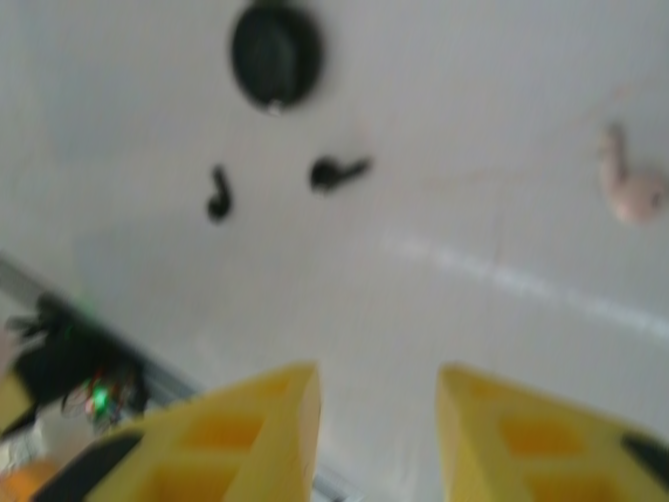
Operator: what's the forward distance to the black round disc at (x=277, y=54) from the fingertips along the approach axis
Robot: About 14.4 cm.
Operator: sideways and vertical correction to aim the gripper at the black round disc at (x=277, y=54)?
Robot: Left by 4.4 cm, up by 4.7 cm.
